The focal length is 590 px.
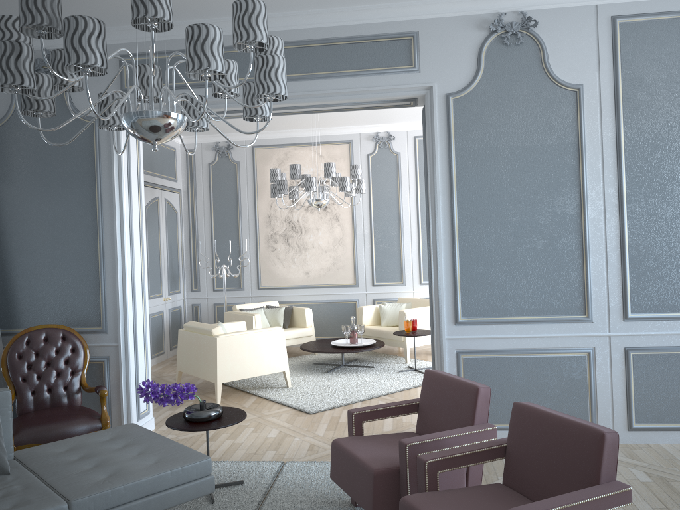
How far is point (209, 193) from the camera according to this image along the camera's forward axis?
300 inches

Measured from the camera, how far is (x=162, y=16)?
5.47ft

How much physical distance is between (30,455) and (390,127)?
5.62 meters

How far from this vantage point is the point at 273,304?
282 inches

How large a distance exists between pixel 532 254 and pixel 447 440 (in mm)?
1596

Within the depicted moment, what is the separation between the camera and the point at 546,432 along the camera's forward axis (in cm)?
211

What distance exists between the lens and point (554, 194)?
360cm

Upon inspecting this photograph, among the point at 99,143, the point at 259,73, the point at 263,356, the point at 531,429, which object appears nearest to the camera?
the point at 259,73

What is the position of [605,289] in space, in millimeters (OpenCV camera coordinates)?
(1606, 273, 3565)

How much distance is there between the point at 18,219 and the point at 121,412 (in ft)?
4.86

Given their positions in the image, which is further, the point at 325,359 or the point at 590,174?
the point at 325,359

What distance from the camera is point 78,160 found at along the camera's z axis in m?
3.95

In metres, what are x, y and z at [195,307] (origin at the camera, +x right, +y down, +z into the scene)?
(-1.87, 0.82, 7.63)

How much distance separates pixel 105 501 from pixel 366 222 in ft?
17.8

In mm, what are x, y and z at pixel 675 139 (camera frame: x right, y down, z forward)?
(2001, -627, 3516)

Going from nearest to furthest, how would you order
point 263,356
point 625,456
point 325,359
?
point 625,456 → point 263,356 → point 325,359

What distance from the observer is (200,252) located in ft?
23.3

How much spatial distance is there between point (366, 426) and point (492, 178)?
189cm

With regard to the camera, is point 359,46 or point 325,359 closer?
point 359,46

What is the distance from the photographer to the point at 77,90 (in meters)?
2.38

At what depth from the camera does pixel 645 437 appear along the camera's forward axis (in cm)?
354

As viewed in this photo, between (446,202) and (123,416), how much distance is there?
2537 millimetres

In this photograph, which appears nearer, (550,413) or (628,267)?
(550,413)
